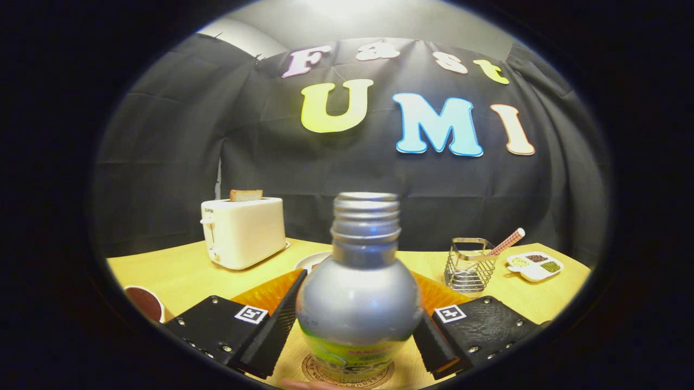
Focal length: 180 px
[INFO] the point at (321,247) or the bottle farther away: The point at (321,247)
[INFO] the point at (390,132)–the point at (430,111) distance: 19.4 centimeters
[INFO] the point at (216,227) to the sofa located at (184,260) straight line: Not in the image
